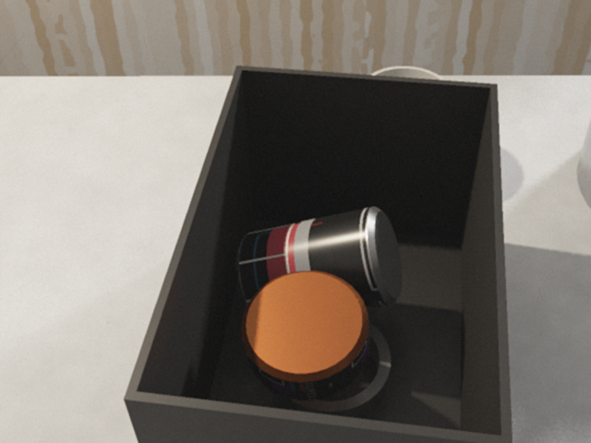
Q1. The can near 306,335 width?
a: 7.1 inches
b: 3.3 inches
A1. b: 3.3 inches

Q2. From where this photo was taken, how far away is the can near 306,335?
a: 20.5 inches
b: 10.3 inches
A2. a: 20.5 inches

